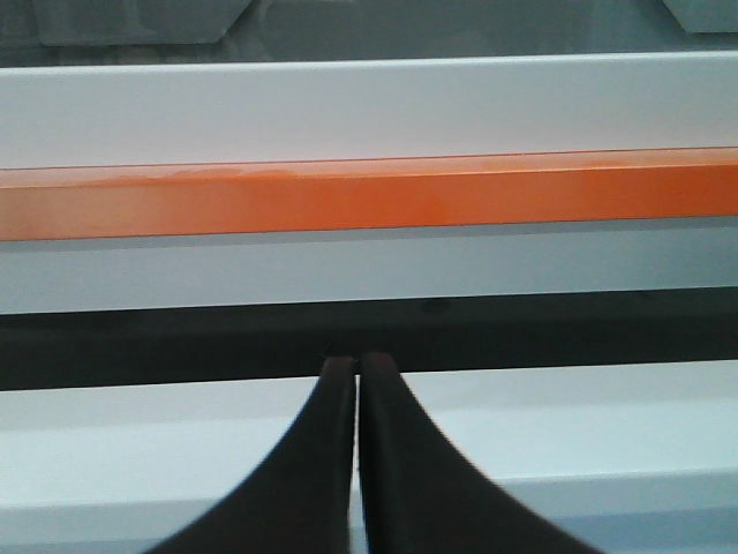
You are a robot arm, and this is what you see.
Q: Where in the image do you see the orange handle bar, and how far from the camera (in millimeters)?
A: (369, 196), 209 mm
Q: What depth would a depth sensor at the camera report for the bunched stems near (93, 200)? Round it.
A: The camera can't see the bunched stems from here.
